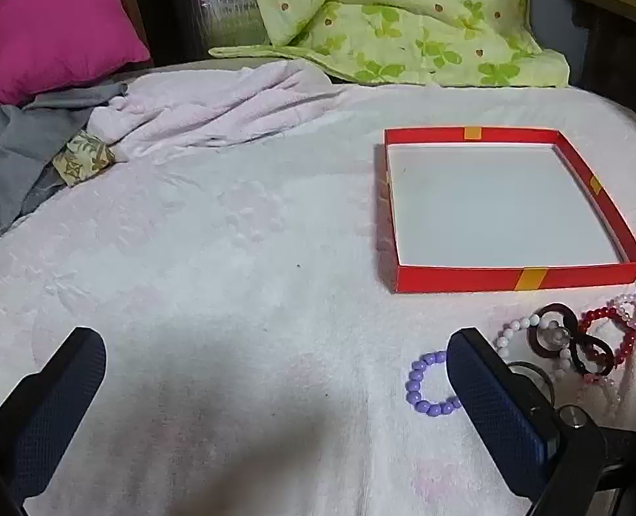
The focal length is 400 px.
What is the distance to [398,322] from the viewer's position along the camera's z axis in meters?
0.336

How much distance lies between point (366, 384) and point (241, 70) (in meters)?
0.611

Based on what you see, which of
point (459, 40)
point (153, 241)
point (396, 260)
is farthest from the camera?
point (459, 40)

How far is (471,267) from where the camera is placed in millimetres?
328

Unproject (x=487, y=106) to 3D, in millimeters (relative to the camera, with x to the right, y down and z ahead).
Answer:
(306, -257, 631)

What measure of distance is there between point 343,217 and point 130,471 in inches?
13.08

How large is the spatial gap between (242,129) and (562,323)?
555mm

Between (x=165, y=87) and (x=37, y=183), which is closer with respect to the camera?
(x=37, y=183)

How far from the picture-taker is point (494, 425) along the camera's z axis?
8.4cm

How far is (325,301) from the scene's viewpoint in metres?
0.362

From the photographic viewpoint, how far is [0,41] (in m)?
0.582

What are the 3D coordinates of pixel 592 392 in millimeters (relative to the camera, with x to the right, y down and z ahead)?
(222, 113, 255)

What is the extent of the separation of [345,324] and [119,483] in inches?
8.99

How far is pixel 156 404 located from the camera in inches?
11.64

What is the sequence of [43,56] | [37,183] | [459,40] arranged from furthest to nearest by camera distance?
[459,40], [43,56], [37,183]

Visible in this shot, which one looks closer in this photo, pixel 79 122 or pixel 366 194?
pixel 366 194

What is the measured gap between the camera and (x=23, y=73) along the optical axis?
0.591 m

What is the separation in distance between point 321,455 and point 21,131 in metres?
0.717

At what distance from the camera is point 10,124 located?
1.822 ft

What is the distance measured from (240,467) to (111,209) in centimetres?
41.1

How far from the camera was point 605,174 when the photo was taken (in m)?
0.455

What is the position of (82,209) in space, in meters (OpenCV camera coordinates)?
(-0.351, -0.066, 0.525)

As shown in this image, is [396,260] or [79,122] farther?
[79,122]
